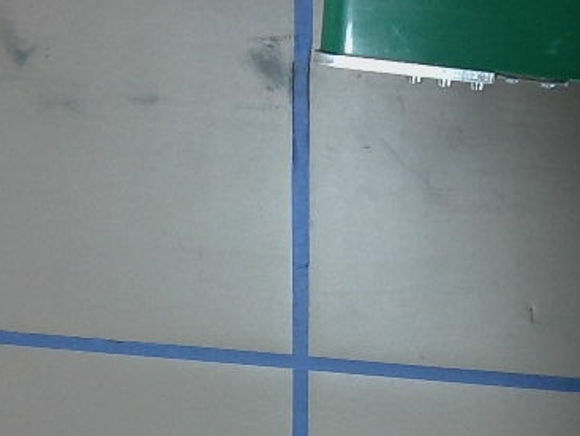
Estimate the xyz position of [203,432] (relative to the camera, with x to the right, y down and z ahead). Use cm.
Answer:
(-5.6, 14.1, 49.6)

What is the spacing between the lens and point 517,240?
41.0 centimetres

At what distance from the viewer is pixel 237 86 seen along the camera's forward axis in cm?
41.6

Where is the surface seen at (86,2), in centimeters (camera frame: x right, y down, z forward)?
(-11.2, -12.0, 41.9)

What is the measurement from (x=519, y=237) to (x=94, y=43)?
0.266 m

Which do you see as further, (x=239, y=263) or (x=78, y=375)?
(x=78, y=375)

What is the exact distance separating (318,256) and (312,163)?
0.057m

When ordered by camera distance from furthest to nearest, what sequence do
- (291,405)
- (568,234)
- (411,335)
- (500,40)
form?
(291,405)
(411,335)
(568,234)
(500,40)

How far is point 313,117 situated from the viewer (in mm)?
413

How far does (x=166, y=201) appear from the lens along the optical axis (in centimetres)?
44.8

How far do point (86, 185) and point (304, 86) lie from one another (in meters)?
0.148

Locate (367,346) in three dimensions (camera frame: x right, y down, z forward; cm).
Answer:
(4.8, 8.0, 45.2)

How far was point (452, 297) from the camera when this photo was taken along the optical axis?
430 millimetres

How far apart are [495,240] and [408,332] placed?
0.079 meters

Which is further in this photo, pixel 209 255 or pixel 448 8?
pixel 209 255

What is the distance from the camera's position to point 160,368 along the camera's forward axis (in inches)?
19.17

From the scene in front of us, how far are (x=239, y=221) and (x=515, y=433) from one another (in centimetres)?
21.7

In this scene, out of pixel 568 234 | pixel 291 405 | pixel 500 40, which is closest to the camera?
pixel 500 40

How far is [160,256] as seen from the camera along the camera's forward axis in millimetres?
461

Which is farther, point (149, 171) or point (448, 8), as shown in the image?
point (149, 171)

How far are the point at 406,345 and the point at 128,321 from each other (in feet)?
0.579

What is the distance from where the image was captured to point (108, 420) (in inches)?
20.01

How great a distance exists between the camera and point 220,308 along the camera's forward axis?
1.522 feet
